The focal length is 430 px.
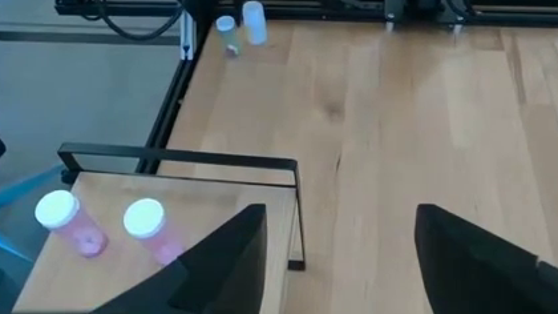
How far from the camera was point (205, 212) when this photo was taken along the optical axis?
358 millimetres

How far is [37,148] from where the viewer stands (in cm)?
170.8

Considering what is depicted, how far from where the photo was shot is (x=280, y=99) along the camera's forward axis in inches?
24.61

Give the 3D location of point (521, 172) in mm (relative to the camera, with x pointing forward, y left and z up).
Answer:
(513, -301, -19)

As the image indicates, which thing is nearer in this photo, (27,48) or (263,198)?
(263,198)

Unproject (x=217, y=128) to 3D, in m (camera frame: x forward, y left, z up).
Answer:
(0.605, 0.086, 0.041)

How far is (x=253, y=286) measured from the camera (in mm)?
94

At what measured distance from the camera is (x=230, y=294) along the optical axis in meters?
0.076

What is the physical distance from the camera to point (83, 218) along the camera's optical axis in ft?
1.038

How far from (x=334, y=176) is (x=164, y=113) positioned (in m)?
0.269

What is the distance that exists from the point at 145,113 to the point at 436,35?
1349 mm

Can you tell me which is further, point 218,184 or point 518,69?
point 518,69

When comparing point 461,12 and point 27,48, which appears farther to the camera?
point 27,48

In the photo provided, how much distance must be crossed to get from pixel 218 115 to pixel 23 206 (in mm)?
1259

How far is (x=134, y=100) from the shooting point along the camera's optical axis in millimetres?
1815

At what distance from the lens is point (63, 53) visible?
6.708ft

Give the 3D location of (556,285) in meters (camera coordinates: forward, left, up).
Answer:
(0.063, -0.043, -0.020)

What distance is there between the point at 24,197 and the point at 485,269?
5.827 feet

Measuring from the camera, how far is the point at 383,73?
0.635 m

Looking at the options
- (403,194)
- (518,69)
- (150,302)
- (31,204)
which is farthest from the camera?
(31,204)

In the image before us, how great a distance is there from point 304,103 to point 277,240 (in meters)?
0.317

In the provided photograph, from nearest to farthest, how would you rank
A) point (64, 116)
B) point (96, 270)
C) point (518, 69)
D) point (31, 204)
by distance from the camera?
1. point (96, 270)
2. point (518, 69)
3. point (31, 204)
4. point (64, 116)

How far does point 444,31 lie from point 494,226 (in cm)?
34.8
